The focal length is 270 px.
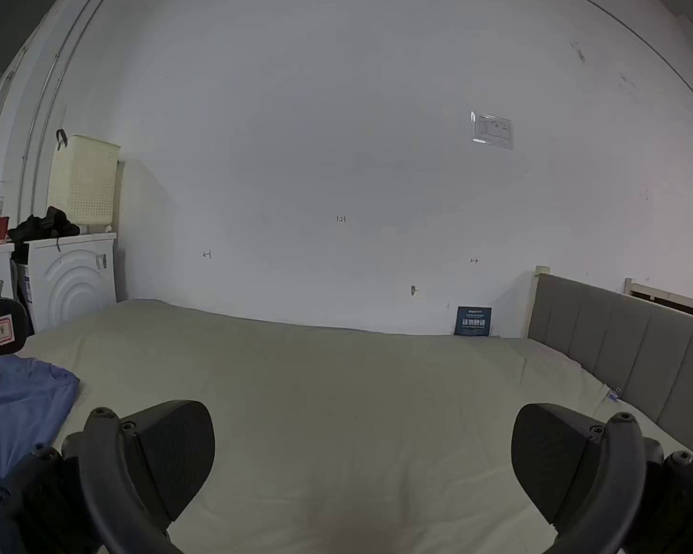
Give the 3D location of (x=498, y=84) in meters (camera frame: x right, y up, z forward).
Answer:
(0.745, 0.972, 0.967)

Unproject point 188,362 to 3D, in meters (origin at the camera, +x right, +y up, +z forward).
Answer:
(-0.468, -0.249, 0.684)

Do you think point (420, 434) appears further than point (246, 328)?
No

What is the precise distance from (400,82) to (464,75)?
0.335m

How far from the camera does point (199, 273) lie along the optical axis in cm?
121.4

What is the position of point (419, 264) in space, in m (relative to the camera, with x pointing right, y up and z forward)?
(0.315, 0.053, 1.137)

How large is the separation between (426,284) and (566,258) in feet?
2.573

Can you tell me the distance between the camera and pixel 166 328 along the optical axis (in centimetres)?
89.9

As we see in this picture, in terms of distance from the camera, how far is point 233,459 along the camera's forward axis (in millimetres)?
377

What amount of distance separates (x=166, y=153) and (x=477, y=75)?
65.12 inches

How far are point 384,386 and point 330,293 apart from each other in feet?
1.873

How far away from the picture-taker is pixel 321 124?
3.530 ft

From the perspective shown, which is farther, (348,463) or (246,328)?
(246,328)

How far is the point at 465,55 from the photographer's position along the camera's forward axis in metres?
0.955

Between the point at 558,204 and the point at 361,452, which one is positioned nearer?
the point at 361,452

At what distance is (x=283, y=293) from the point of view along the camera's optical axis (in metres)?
1.195

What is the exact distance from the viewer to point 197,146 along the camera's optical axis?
44.33 inches

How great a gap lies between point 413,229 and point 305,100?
2.560 ft

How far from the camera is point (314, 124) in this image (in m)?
1.078

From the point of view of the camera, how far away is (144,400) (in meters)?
0.469

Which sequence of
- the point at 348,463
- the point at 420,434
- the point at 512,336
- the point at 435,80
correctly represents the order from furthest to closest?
the point at 512,336, the point at 435,80, the point at 420,434, the point at 348,463

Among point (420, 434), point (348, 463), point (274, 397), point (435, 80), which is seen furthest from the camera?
point (435, 80)

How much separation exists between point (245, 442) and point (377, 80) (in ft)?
4.581
